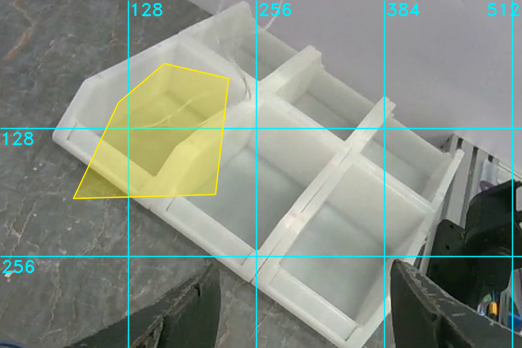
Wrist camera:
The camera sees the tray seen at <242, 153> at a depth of 57.8 centimeters.
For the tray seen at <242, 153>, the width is 36.1 centimeters.
